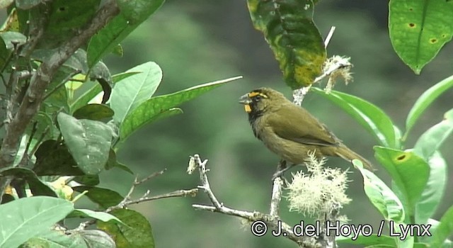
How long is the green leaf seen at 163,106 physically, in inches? 3.7 in.
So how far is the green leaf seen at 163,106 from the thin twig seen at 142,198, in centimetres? 6.7 cm.
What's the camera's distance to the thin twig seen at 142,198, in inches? 36.3 in.
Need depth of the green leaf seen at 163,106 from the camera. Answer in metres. 0.934 m.
